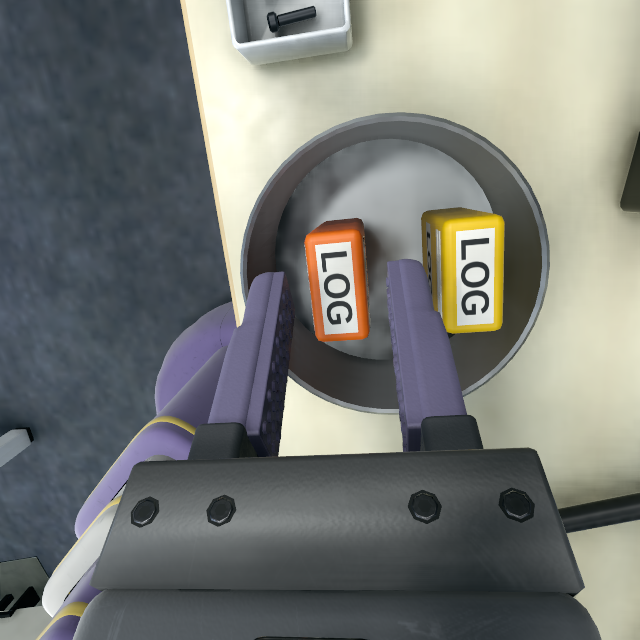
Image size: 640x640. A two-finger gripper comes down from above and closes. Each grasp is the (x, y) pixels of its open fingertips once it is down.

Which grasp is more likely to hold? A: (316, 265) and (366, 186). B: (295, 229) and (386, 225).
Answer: B

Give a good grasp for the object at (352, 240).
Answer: [[291, 275], [395, 270]]

